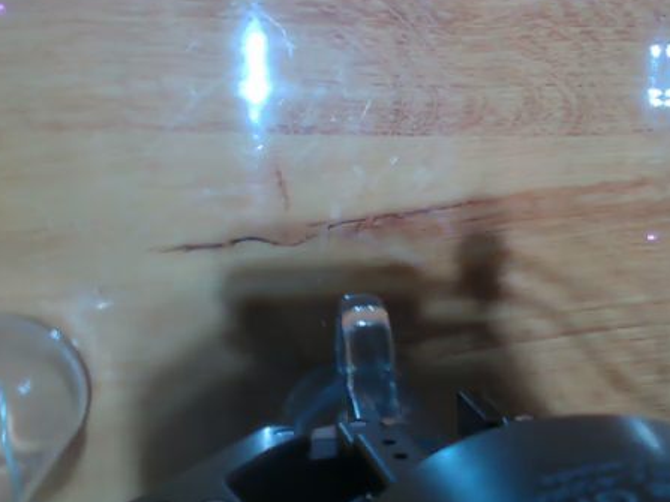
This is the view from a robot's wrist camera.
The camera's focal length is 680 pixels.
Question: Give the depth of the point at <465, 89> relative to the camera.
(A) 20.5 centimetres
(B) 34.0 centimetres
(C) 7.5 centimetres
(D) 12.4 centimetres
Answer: B

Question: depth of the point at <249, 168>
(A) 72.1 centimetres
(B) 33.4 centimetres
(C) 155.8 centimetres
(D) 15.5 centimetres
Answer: B

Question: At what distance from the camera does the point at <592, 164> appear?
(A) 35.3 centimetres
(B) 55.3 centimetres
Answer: A

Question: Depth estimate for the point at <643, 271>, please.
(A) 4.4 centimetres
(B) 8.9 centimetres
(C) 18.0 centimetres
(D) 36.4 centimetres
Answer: D

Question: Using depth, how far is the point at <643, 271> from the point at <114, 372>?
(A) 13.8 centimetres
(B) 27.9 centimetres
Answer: B

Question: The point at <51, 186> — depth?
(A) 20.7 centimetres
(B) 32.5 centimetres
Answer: B

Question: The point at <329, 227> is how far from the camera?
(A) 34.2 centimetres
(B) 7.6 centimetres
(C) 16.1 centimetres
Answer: A

